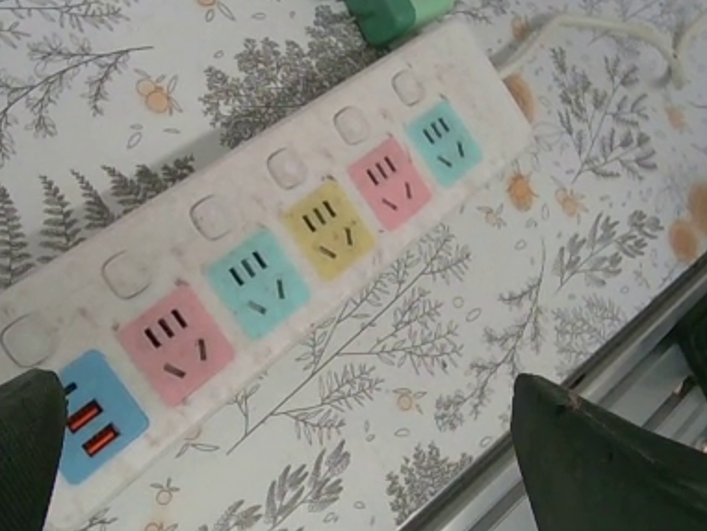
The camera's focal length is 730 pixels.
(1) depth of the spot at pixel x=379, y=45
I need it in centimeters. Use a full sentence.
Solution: Measured from the camera, the spot at pixel x=379, y=45 is 38.2 centimeters away.
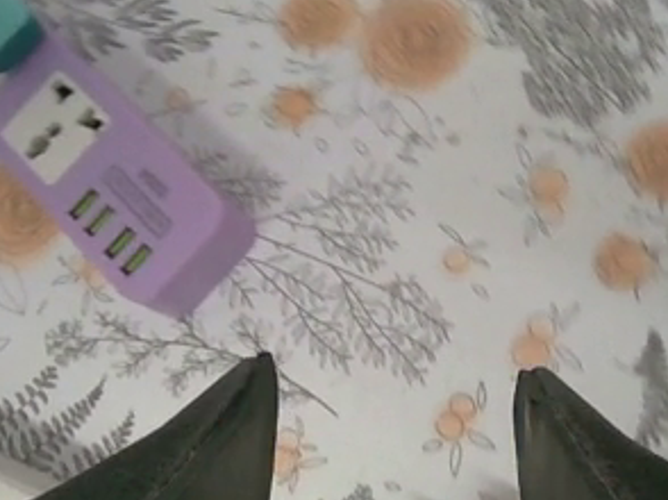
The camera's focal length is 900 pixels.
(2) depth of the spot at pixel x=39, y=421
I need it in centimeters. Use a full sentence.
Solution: Measured from the camera, the spot at pixel x=39, y=421 is 35.0 centimeters away.
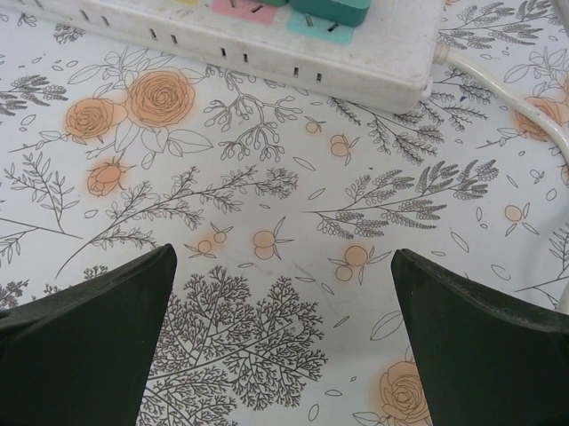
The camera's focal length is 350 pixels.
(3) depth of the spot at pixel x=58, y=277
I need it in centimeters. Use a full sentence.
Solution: Measured from the camera, the spot at pixel x=58, y=277 is 17.2 centimeters away.
